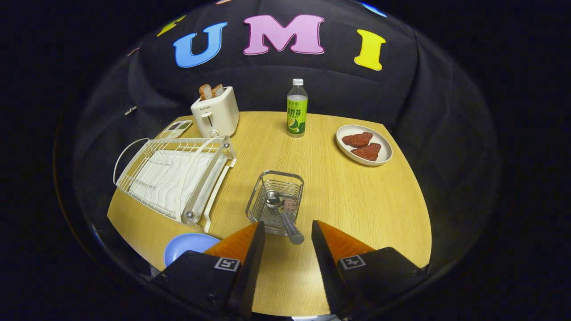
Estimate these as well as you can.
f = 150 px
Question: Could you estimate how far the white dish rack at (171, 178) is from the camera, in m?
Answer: 0.320 m, roughly.

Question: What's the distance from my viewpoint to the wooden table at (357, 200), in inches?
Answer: 11.7 in, roughly.

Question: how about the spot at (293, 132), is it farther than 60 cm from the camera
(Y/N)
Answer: N

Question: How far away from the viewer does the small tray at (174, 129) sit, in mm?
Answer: About 501 mm from the camera.

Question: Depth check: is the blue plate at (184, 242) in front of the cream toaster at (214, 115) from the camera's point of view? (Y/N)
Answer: Y

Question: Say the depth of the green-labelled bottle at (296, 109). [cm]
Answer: I'd say 38.2 cm.

